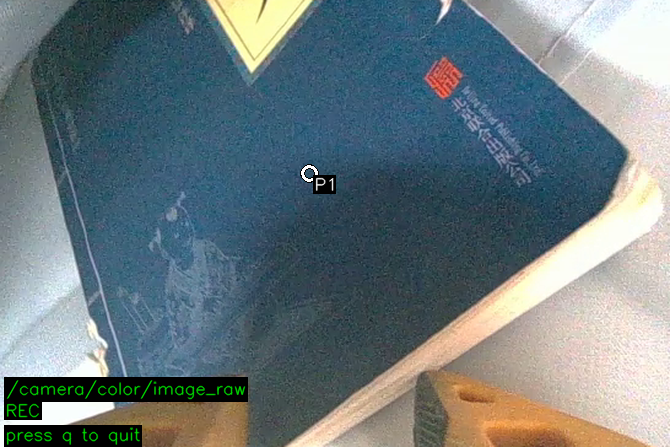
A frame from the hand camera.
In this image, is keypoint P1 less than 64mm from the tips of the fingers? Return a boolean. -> true
